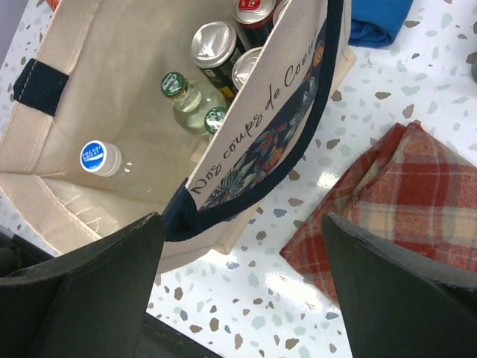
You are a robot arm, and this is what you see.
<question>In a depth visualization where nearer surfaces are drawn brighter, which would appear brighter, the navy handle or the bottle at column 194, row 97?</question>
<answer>The navy handle</answer>
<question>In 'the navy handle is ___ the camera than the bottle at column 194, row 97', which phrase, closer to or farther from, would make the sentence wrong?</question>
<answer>Farther from</answer>
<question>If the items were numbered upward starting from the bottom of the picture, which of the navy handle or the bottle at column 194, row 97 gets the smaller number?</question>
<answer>The navy handle</answer>
